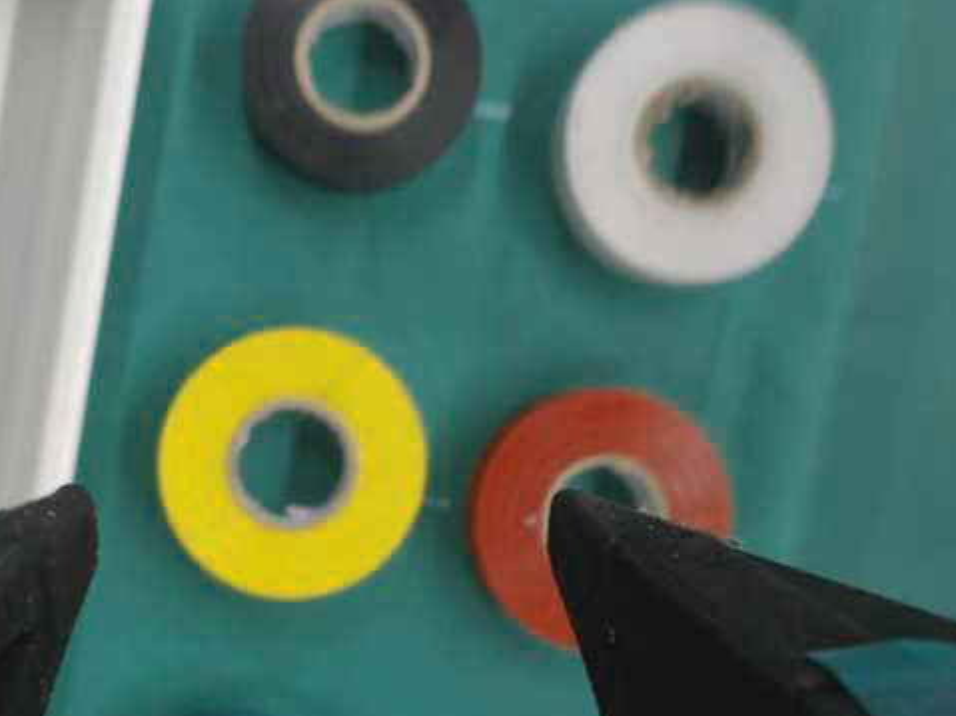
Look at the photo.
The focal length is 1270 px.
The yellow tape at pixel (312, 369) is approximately 7.5 cm in width.
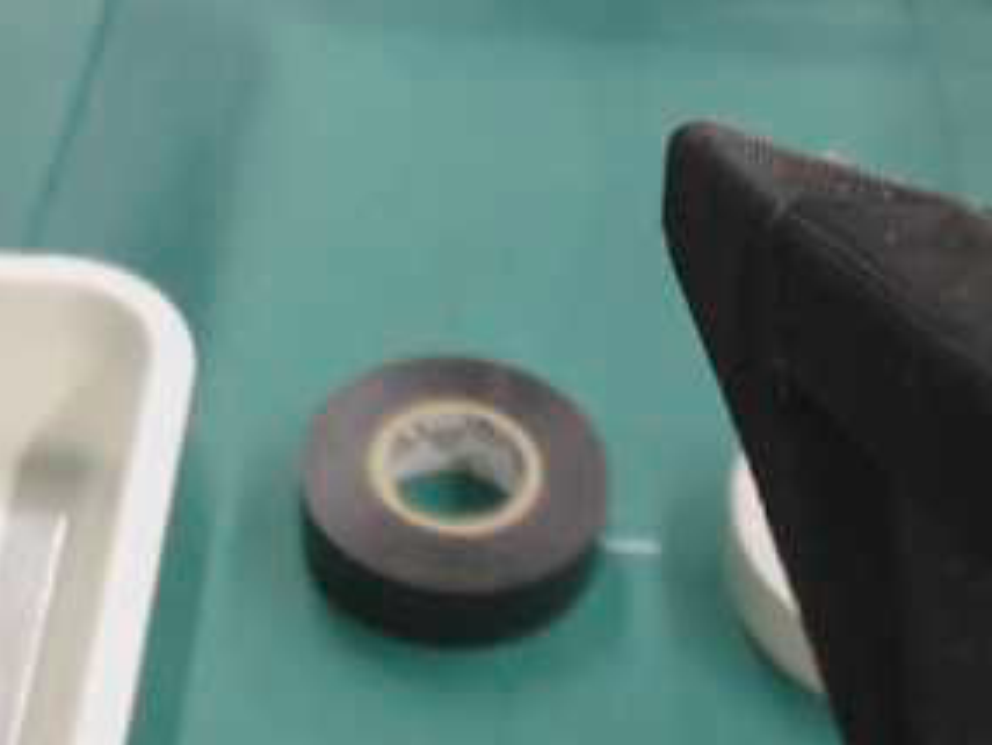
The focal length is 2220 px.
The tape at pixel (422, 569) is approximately 6.4 cm in width.
